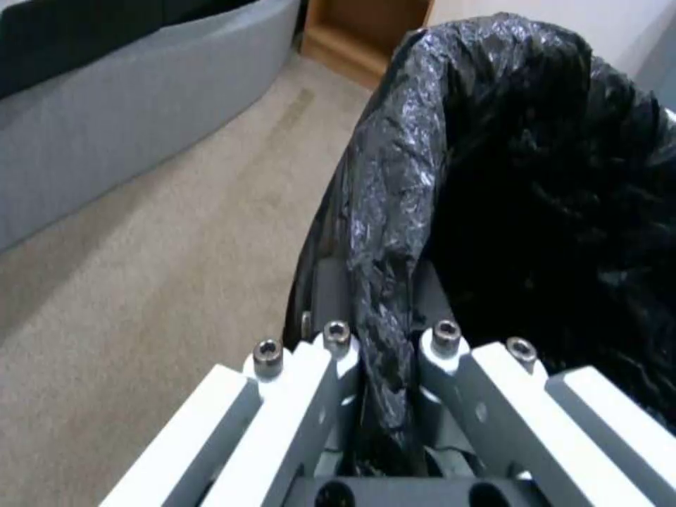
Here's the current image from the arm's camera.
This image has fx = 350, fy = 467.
Between point [384, 263] and point [349, 62], the one lying at greater depth is point [349, 62].
In camera coordinates, point [255, 223] has a depth of 67.5 centimeters.
Point [126, 422] sits 41.0 centimeters from the camera.
Point [610, 287] sits 20.7 centimeters from the camera.
